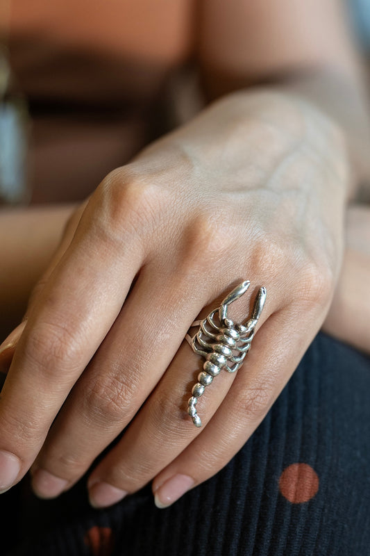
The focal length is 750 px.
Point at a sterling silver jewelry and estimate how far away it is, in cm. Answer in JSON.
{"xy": [222, 342], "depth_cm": 21.2}
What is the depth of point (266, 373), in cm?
22.3
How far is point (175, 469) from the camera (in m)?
0.228
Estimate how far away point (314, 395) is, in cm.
24.6
